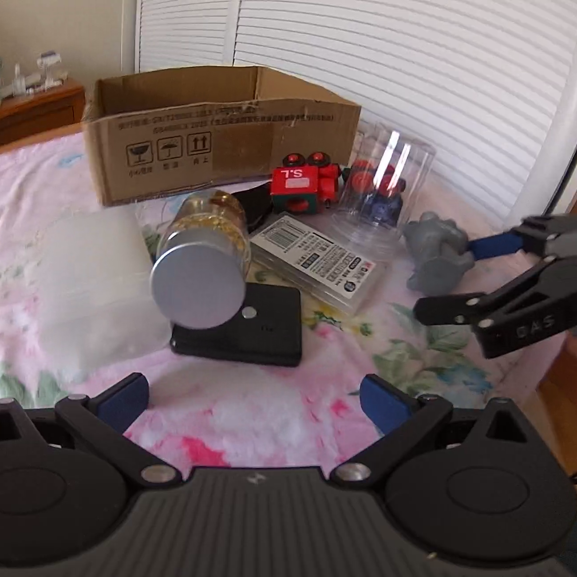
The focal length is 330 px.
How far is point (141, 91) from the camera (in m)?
0.38
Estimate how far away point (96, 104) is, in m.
0.28
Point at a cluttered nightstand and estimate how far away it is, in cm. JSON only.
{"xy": [21, 117], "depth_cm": 74.0}
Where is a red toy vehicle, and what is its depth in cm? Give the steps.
Location: (305, 187)
Edges: (271, 181), (338, 183)
Size in the image = sqrt((338 - 271)**2 + (183 - 181)**2) = 67 px
Actual size ~ 5.1 cm
Depth = focal length * actual size / size in the image = 330 * 5.1 / 67 = 25.1 cm
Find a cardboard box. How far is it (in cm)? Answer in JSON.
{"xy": [162, 133], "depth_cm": 22.0}
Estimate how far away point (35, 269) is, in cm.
19.2
